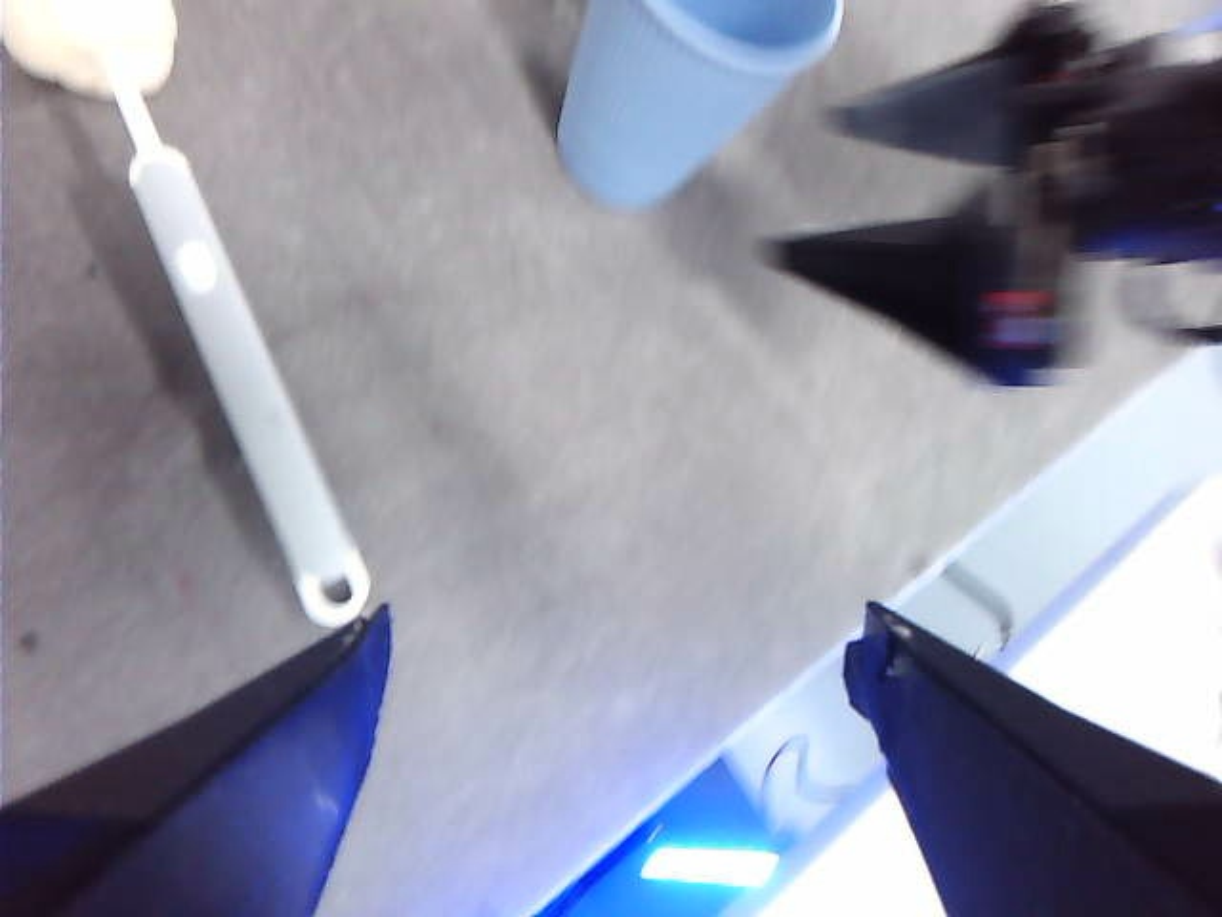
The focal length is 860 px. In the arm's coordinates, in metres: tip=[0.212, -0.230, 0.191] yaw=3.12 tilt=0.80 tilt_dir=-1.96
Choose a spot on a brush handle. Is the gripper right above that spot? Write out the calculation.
Brush handle: pixel (316, 543)
Spot straight below the gripper: (437, 746)
Error right in the image ≈ -0.045 m
Error up in the image ≈ 0.062 m
Image right, in the arm's axes = (cos(yaw), sin(yaw)) = (cos(3.12), sin(3.12)) = (-1.000, 0.022)
Image up, in the arm's axes = (-sin(yaw), cos(yaw)) = (-0.022, -1.000)
Move = error right × image right + error up × image up = -0.045 × (-1.000, 0.022) + 0.062 × (-0.022, -1.000) = (0.044, -0.063) m
Goal = tip + move = (0.212, -0.230) + (0.044, -0.063) = (0.256, -0.293) m
Distance to move = √(0.044² + (-0.063)²) = 0.077 m
Lined up (within 0.02 m)? 0.077 ≥ 0.02, so no
